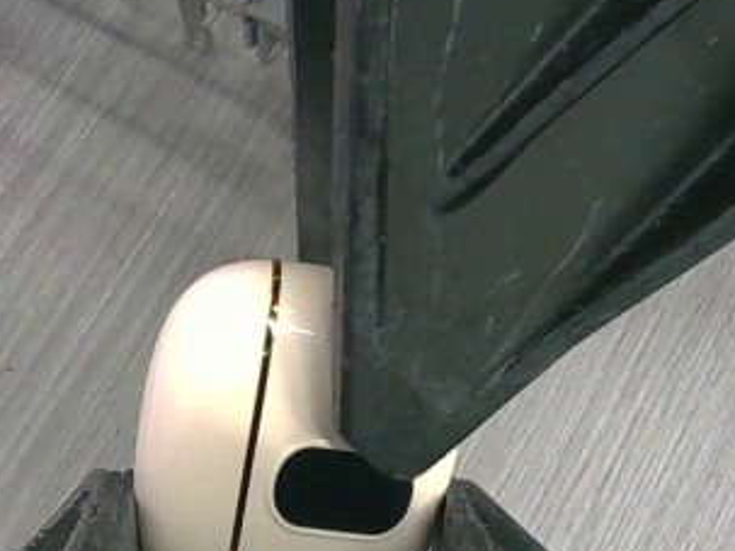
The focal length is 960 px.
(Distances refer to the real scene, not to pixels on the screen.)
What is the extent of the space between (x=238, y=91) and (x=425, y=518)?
0.990 ft

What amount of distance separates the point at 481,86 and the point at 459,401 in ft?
0.120

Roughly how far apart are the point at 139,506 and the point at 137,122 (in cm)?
29.3

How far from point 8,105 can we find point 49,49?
0.030 meters

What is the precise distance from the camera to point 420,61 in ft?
0.327

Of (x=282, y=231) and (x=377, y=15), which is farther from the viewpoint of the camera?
(x=282, y=231)

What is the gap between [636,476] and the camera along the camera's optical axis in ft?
1.198

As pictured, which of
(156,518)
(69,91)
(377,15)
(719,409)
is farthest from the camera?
(69,91)

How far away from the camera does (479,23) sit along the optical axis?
0.099 meters

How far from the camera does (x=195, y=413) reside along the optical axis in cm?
12.2

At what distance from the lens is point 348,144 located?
10.1 cm

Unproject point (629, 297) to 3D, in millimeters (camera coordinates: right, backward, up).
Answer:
(30, -110, -3)

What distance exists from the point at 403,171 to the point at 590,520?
288 mm

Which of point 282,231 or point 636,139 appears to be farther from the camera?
point 282,231

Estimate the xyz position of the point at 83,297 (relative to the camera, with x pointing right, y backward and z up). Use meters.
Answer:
(-0.113, -0.375, -0.009)

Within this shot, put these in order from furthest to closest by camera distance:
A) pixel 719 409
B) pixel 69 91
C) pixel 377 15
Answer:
pixel 69 91 > pixel 719 409 > pixel 377 15

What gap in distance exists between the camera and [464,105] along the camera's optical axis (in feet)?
0.335

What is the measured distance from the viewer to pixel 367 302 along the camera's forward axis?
0.352ft

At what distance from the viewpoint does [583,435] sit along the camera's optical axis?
369 mm

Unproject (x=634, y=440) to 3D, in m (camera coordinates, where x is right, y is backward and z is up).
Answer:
(0.103, -0.370, -0.064)

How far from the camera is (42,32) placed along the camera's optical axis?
0.408 metres

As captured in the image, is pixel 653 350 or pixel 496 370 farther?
pixel 653 350

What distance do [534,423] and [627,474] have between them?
0.131 feet
